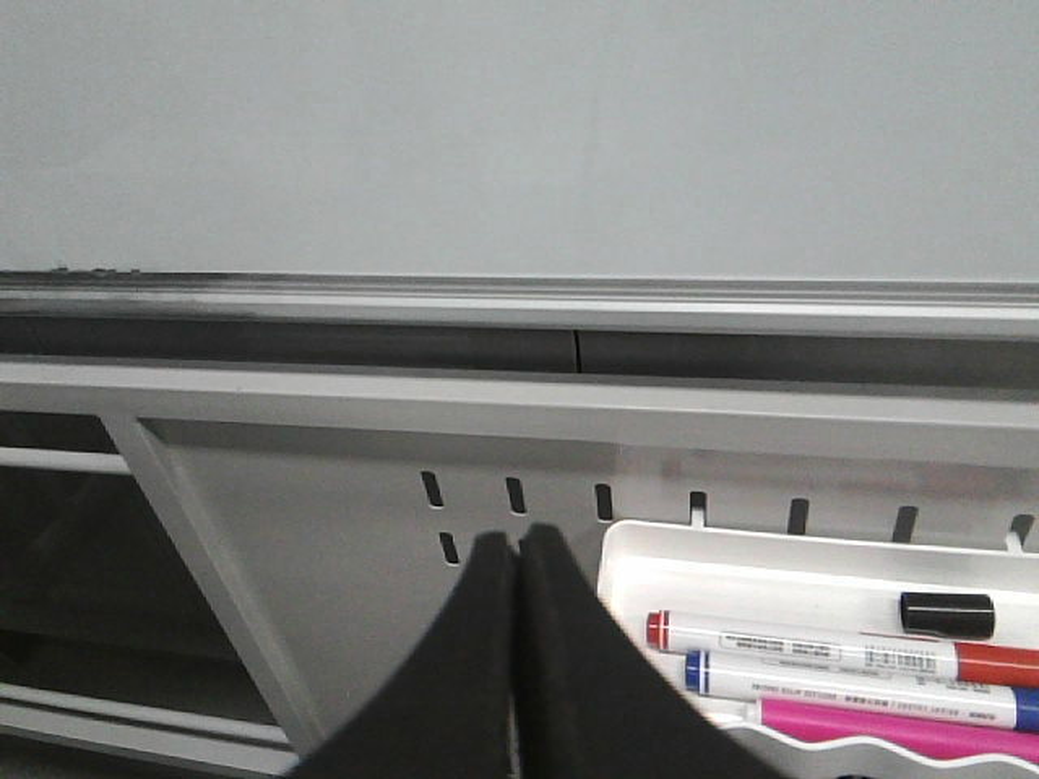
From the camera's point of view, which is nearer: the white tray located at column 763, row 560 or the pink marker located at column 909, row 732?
the pink marker
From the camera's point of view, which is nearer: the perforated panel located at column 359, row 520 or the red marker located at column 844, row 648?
the red marker
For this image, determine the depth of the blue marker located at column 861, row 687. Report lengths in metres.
0.29 metres
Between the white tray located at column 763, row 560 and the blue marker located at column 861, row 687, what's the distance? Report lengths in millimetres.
60 millimetres
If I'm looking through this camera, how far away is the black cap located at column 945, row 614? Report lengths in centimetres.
31 centimetres
